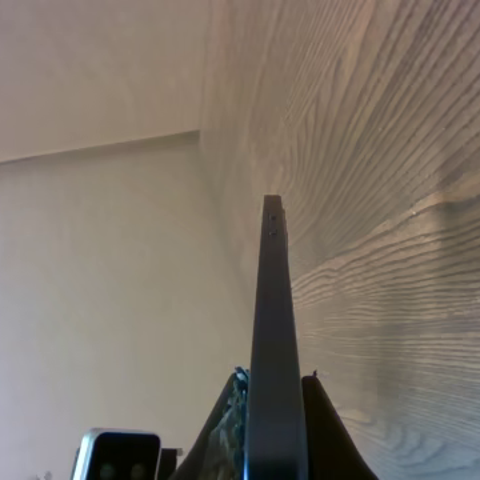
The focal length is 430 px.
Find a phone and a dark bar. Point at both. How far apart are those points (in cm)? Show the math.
Phone: pixel (119, 454), depth ~ 25.8 cm
Dark bar: pixel (275, 435), depth ~ 6.4 cm
Difference across the image ~ 14.2 cm
Depth difference = 25.8 - 6.4 = 19.4 cm
Total distance = sqrt(difference across the image**2 + depth difference**2) = sqrt(14.2**2 + 19.4**2) = 24.0 cm
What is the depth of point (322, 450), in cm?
6.1
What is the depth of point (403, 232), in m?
0.293
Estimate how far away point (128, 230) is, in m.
0.885
